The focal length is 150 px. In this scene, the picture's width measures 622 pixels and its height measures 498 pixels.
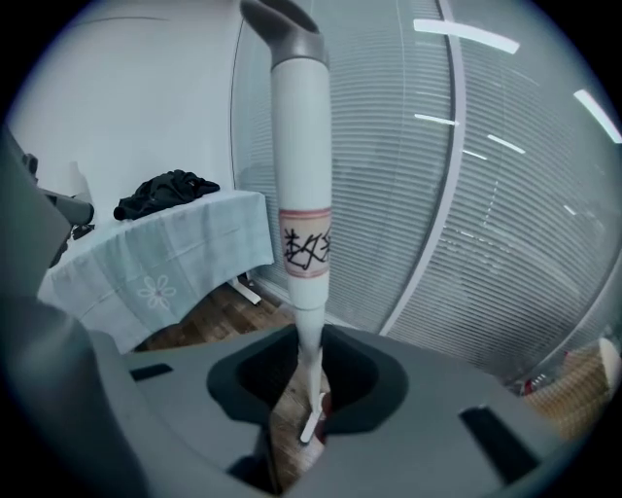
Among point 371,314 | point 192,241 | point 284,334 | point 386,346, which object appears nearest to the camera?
point 386,346

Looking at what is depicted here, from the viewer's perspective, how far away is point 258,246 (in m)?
0.81

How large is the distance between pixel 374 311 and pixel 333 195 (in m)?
0.60

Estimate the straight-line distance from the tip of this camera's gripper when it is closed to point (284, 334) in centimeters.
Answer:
2.2

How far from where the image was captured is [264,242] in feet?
2.73

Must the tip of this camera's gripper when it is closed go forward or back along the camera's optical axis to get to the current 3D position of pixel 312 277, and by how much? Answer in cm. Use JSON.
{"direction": "back", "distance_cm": 2.9}

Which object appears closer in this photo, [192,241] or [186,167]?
[192,241]

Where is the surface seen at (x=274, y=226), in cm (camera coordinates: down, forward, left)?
(-14.1, 81.6, 21.4)

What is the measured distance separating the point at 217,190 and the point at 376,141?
3.041 feet

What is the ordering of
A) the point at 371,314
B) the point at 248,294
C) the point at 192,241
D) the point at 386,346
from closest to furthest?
the point at 386,346 < the point at 192,241 < the point at 371,314 < the point at 248,294

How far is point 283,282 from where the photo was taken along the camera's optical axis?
101.0 cm

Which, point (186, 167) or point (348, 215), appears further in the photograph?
point (186, 167)

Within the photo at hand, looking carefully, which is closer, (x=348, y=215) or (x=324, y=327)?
(x=324, y=327)

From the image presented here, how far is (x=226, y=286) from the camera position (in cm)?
112.3

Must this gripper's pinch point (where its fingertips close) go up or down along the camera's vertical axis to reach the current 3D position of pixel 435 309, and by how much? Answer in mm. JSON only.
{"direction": "down", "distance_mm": 203}

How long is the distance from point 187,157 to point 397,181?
1232mm

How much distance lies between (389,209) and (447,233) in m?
0.22

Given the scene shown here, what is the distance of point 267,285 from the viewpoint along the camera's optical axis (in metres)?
1.13

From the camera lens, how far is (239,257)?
2.399ft

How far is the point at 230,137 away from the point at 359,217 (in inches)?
35.60

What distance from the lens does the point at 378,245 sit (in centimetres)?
55.4

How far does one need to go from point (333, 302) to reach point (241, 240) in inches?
24.24

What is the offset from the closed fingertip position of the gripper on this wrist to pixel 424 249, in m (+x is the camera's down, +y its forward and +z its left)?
(-0.058, 0.330, -0.395)

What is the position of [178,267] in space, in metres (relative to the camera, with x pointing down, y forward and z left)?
(0.068, 0.463, 0.531)

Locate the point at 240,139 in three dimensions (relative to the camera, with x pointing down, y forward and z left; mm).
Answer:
(-649, 686, 416)

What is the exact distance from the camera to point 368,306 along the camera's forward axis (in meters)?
0.70

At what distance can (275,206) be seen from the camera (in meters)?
0.75
